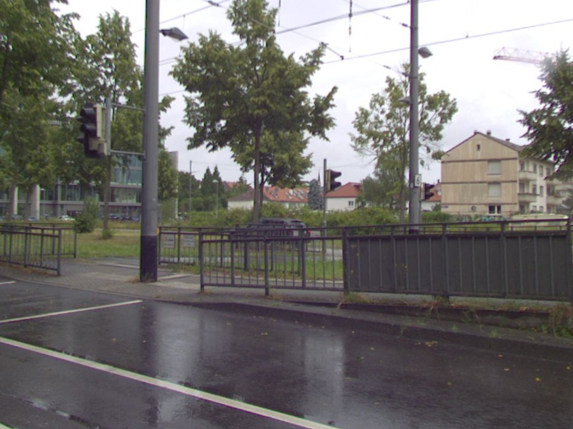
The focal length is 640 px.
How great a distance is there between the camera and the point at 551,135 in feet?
93.5

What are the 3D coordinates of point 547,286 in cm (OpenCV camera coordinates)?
(279, 74, 705)

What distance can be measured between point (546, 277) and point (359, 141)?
98.8 feet

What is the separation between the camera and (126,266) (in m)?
12.5

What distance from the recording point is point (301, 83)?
22963 mm

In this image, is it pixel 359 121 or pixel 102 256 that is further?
pixel 359 121

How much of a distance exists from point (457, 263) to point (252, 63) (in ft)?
58.3

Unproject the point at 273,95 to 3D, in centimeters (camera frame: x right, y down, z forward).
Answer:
(-49, -422, 2298)

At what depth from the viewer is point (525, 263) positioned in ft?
23.6

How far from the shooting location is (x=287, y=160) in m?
38.3

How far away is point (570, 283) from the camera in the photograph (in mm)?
6847

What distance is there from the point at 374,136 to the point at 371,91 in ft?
9.80

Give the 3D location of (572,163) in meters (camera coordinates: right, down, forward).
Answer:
(12.68, -2.24, 29.04)

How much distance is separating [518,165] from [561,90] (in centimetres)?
5472

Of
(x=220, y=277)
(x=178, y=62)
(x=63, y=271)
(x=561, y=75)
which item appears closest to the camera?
(x=220, y=277)

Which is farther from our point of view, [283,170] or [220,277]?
[283,170]

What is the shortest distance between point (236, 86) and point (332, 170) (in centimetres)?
469

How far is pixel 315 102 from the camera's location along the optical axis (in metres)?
24.8

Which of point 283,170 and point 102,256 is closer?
point 102,256

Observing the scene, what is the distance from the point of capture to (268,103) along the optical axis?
2464 cm

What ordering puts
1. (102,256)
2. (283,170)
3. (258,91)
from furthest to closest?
(283,170)
(258,91)
(102,256)

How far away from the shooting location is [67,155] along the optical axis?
5234cm

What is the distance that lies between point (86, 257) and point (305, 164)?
95.1ft
